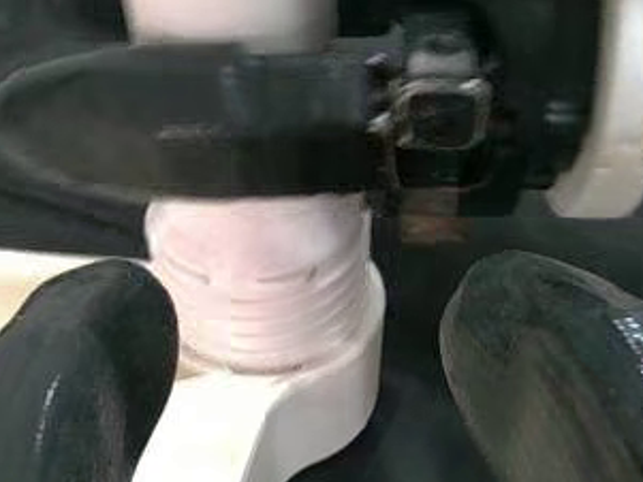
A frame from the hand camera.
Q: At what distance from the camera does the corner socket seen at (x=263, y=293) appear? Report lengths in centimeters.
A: 18.4 centimeters.
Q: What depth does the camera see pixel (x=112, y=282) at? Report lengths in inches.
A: 3.6 inches.
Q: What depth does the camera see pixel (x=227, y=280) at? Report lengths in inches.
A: 7.2 inches.
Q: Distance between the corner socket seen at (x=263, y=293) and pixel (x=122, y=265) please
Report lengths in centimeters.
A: 8.5 centimeters.
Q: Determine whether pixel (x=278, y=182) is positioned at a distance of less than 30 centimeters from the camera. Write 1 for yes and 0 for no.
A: 1
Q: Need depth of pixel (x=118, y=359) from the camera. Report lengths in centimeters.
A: 7.8 centimeters.
